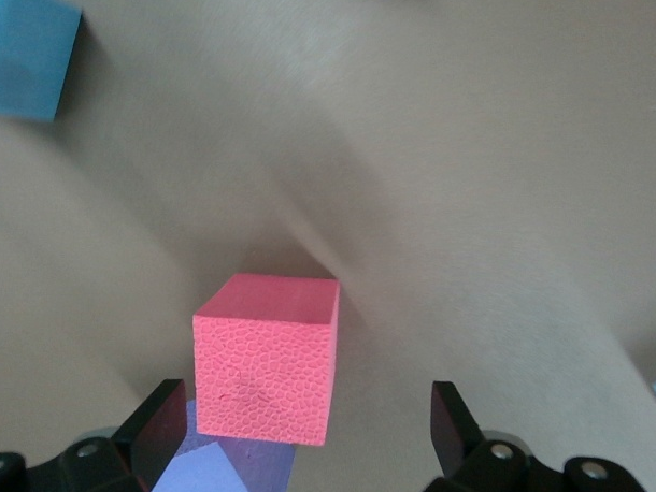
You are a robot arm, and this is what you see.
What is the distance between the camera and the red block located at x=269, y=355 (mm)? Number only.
182
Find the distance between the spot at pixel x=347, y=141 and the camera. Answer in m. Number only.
0.218
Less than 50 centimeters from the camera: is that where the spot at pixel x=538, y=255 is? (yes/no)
Yes
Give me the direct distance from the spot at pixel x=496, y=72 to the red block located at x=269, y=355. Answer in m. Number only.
0.174
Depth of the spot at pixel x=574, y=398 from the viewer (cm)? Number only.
23.9
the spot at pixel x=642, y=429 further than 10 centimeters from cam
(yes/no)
Yes
